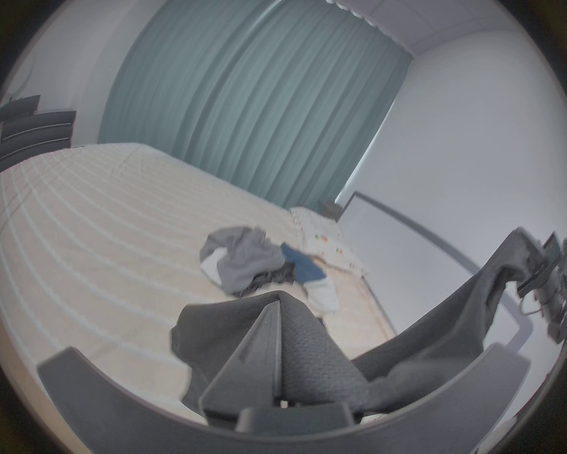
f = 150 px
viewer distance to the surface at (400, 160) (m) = 0.92
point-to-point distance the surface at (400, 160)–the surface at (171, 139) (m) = 2.14
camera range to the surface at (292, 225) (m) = 1.07
